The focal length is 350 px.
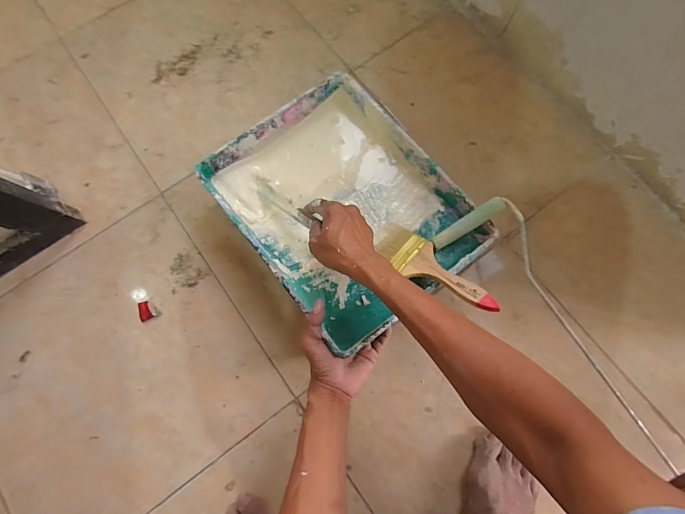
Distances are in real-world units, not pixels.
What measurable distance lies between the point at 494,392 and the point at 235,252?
0.418 metres

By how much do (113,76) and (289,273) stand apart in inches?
20.06

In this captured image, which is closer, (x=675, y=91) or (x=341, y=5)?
(x=675, y=91)

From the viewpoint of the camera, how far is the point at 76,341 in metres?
0.515

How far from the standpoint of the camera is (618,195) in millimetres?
546

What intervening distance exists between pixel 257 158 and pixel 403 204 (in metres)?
0.242

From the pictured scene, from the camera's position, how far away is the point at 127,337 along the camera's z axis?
0.521 metres

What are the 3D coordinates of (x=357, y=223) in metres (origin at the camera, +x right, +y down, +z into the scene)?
(0.018, -0.039, 0.405)

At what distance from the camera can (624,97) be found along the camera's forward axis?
0.505 meters

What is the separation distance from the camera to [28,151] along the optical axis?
0.589 metres

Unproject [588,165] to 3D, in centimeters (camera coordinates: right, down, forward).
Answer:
(40.1, -14.9, 56.4)

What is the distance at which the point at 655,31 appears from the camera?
42.7 centimetres

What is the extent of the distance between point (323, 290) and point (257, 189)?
0.622 feet

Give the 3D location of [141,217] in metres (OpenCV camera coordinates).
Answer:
(-0.330, -0.065, 0.567)

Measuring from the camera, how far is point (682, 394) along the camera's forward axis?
491 millimetres

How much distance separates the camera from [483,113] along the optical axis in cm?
58.2

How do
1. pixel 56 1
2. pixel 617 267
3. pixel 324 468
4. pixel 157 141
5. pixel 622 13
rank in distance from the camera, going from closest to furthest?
pixel 324 468 → pixel 622 13 → pixel 617 267 → pixel 157 141 → pixel 56 1

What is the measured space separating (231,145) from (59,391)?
1.440 feet

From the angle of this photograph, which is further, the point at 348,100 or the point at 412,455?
the point at 348,100

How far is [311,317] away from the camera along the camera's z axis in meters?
0.414

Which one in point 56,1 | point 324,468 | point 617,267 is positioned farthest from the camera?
point 56,1

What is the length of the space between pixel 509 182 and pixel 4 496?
2.819 ft
